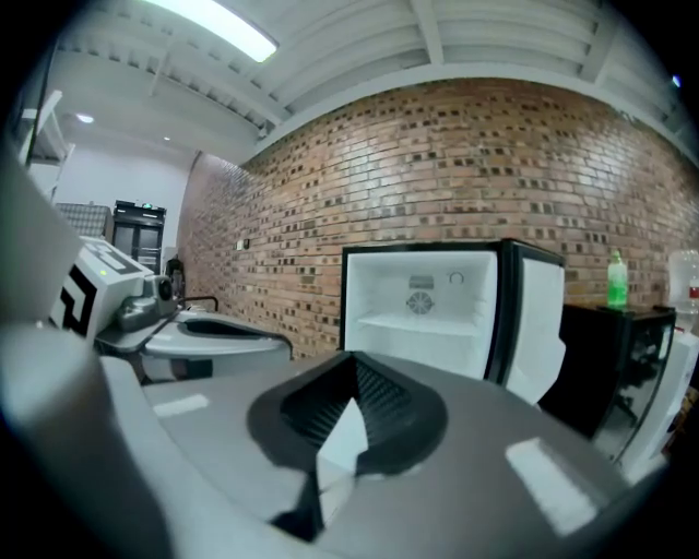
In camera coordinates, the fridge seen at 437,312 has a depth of 0.536 m.
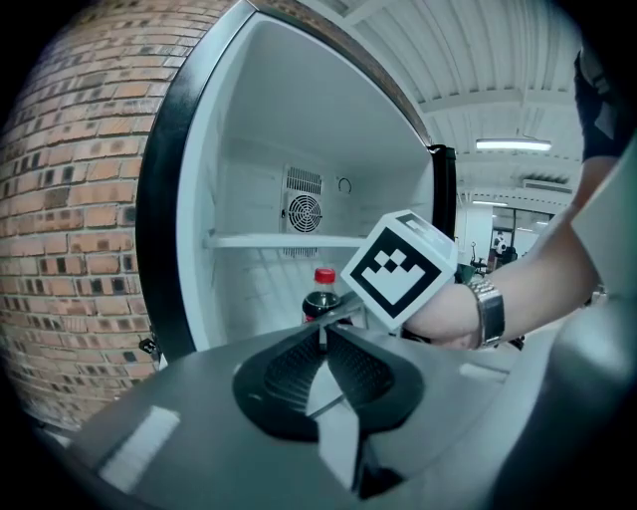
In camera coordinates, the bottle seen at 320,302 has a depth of 0.203 m.
